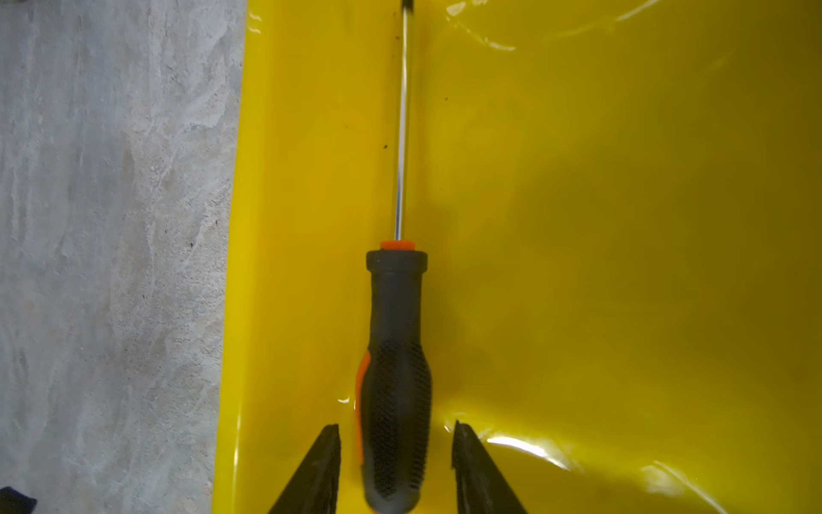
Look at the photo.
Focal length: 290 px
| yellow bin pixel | (623, 222) |
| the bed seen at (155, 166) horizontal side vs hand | Not in this picture |
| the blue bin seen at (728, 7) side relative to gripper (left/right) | Not in the image |
